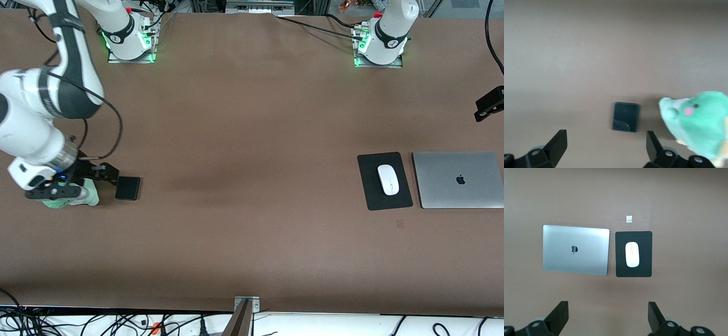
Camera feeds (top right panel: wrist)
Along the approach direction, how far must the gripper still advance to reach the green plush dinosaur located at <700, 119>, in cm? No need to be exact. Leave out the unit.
7

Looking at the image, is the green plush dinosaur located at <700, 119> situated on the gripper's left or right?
right

